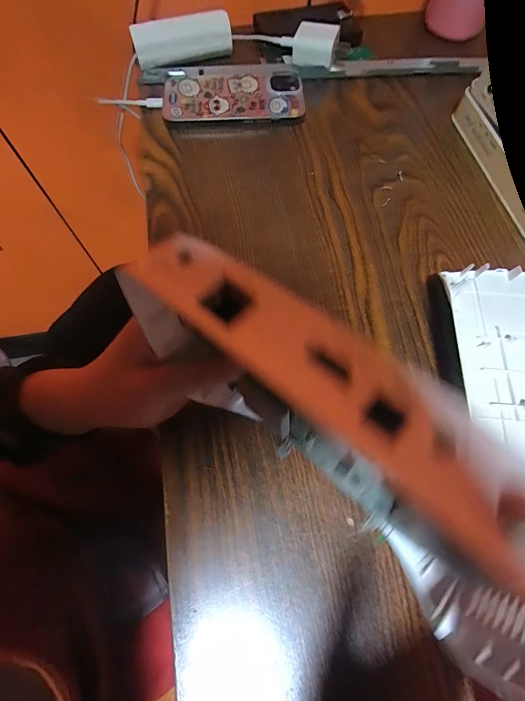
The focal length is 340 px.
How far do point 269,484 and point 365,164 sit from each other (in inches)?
11.65

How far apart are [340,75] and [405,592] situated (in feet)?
1.487

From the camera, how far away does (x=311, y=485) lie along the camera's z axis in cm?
21.6

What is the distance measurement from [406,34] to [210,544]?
22.74 inches

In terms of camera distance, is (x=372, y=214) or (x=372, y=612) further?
(x=372, y=214)

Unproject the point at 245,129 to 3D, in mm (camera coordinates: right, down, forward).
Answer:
(-17, -216, 330)

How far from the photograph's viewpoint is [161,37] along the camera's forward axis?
12.81 inches

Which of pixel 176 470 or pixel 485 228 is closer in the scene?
pixel 176 470

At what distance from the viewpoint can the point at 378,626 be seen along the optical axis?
0.189 metres

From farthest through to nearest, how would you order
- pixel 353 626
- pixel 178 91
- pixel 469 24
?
pixel 469 24 → pixel 178 91 → pixel 353 626

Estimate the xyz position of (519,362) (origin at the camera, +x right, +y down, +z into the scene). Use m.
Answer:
(0.184, 0.008, 0.242)

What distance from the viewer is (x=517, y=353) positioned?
0.244 m

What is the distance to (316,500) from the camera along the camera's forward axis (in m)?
0.213

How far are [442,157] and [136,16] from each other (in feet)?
1.045

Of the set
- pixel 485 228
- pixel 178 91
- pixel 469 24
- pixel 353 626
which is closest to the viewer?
pixel 353 626

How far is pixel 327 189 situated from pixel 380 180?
5.1 cm

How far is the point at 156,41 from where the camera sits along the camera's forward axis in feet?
1.078

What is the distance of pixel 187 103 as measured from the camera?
12.82 inches

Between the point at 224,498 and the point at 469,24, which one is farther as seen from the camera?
the point at 469,24

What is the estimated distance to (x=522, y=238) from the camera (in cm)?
29.0

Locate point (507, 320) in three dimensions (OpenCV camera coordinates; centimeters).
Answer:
(18.5, -2.3, 25.5)

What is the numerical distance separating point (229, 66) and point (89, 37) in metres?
0.139

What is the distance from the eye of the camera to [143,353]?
16.9cm
